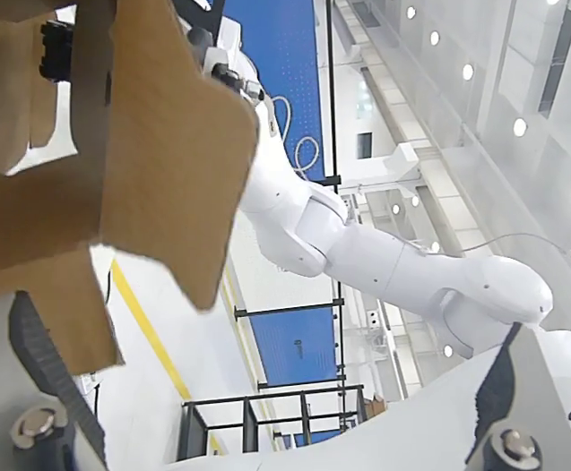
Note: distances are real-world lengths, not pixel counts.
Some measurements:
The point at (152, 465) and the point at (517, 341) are 2.24 meters apart.
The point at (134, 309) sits 2.06 meters from the camera.
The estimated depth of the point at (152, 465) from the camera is 1.93 meters.
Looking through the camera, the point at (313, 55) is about 2.90 meters away.
